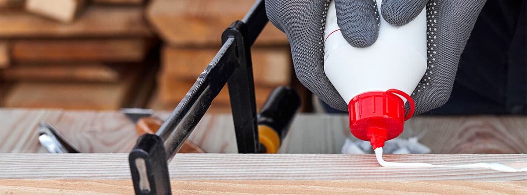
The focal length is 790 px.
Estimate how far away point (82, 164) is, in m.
0.477
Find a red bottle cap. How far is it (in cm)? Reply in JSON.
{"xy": [378, 115], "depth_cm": 45.0}
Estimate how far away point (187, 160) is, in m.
0.479
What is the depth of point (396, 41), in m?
0.457
